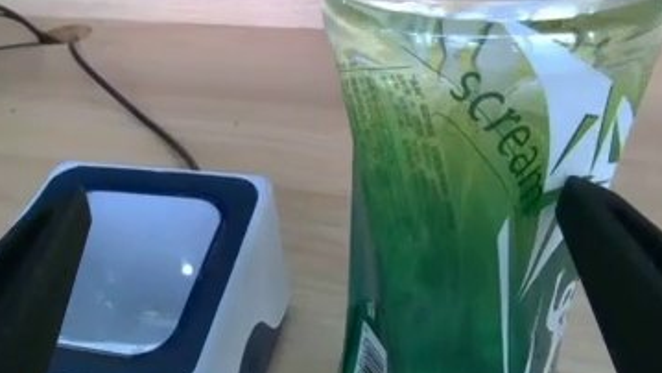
Say the depth of the scanner at <146, 357>.
Options: 8.2 cm | 16.6 cm
16.6 cm

Say the depth of the spot at pixel <146, 85>.
Options: 66.0 cm | 31.4 cm | 45.5 cm
45.5 cm

Say the depth of the spot at pixel <578, 187>.
Options: 7.0 cm | 11.7 cm
11.7 cm

Say the depth of the spot at pixel <159, 218>.
Options: 14.2 cm | 9.3 cm | 21.8 cm
21.8 cm

